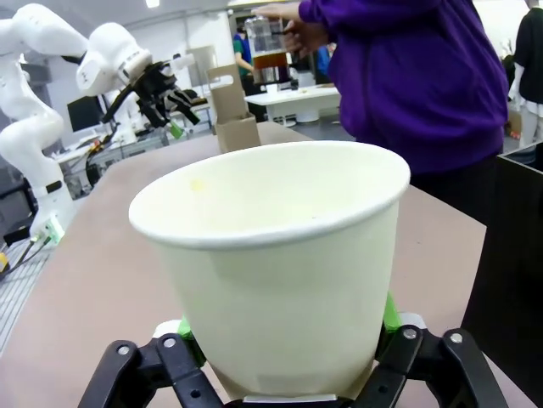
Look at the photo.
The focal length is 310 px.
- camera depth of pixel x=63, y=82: 509.0 centimeters.
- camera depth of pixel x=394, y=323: 10.3 centimeters.
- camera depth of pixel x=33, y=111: 68.0 centimeters.
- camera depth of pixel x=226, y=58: 603.4 centimeters.
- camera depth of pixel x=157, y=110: 61.6 centimeters.
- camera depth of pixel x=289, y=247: 6.1 centimeters.
